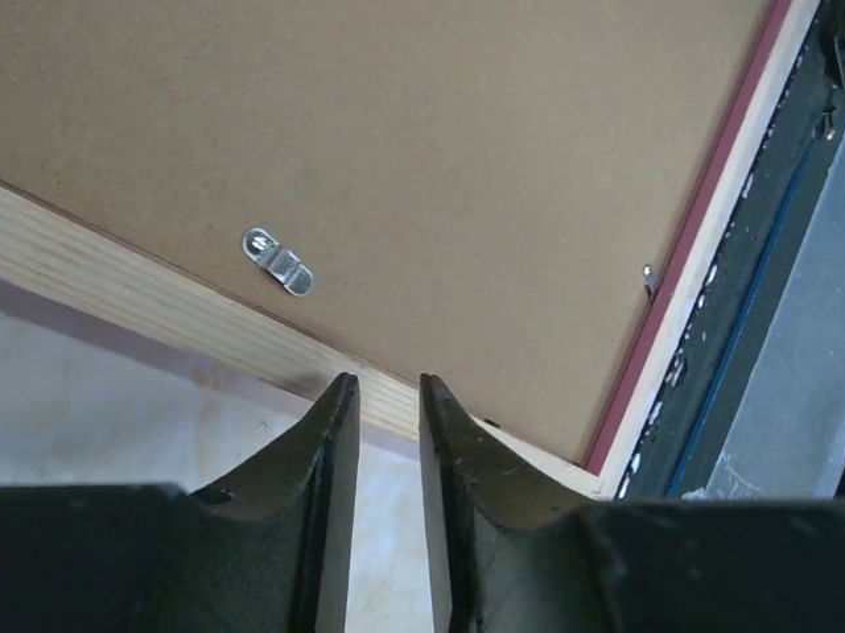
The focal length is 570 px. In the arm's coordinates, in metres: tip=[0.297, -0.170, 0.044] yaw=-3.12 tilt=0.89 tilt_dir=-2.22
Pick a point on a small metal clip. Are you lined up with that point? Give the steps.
Small metal clip: pixel (268, 253)
Where the gripper would land if lowered straight down: (324, 361)
Gap right in the picture ≈ -0.017 m
Gap up in the picture ≈ 0.034 m
Picture right, in the arm's axes = (cos(yaw), sin(yaw)) = (cos(-3.12), sin(-3.12)) = (-1.000, -0.022)
Picture up, in the arm's axes = (-sin(yaw), cos(yaw)) = (0.022, -1.000)
Move = gap right · picture right + gap up · picture up = -0.017 · (-1.000, -0.022) + 0.034 · (0.022, -1.000) = (0.018, -0.034) m
Target = tip + move = (0.297, -0.170) + (0.018, -0.034) = (0.315, -0.204) m
Length of the move = √(0.018² + (-0.034)²) = 0.038 m
Lined up (within 0.02 m)? 0.038 ≥ 0.02, so no
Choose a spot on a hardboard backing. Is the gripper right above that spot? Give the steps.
Hardboard backing: pixel (458, 144)
Where the gripper would land if lowered straight down: (324, 361)
Gap right in the picture ≈ 0.051 m
Gap up in the picture ≈ 0.066 m
Picture right, in the arm's axes = (cos(yaw), sin(yaw)) = (cos(-3.12), sin(-3.12)) = (-1.000, -0.022)
Picture up, in the arm's axes = (-sin(yaw), cos(yaw)) = (0.022, -1.000)
Move = gap right · picture right + gap up · picture up = 0.051 · (-1.000, -0.022) + 0.066 · (0.022, -1.000) = (-0.050, -0.067) m
Target = tip + move = (0.297, -0.170) + (-0.050, -0.067) = (0.247, -0.237) m
Length of the move = √((-0.050)² + (-0.067)²) = 0.084 m
Lined up (within 0.02 m)? 0.084 ≥ 0.02, so no
